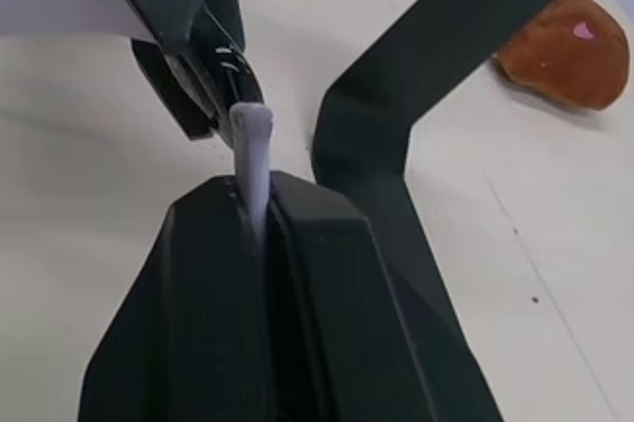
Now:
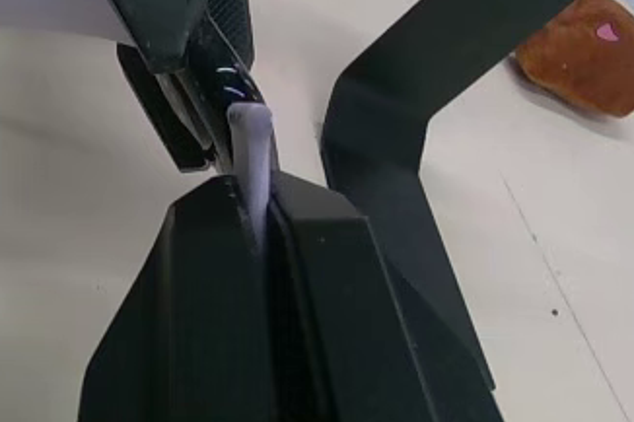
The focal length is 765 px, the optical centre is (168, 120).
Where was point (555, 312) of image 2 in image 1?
[535, 299]
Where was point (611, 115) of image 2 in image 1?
[590, 109]
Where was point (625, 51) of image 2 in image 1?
[601, 48]
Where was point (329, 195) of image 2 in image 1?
on the gripper
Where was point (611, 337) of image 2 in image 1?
[590, 321]
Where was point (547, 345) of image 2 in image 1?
[528, 330]
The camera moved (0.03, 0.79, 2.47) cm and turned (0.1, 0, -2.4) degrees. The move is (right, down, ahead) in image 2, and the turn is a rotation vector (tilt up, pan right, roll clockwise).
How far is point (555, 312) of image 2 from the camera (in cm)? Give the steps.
Same point in image 1: (535, 299)
Lens distortion: small
With the camera's turn undone = (535, 299) rotated by (-0.1, 0, 2.4) degrees = (527, 316)
Shift in x = 527 - 555 = -28 px
Pixels from centre = 527 - 168 = 359 px
Depth = (focal length × move right - pixels from centre × move ahead) / shift = (765 × 0.03 - 359 × 2.47) / (-28) = (22.95 - 886.73) / (-28) = -863.78 / (-28) = 30.8 cm
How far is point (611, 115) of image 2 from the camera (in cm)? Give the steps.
Same point in image 1: (590, 109)
Lens distortion: too large to triangulate
Depth by eye ≈ 47.8 cm
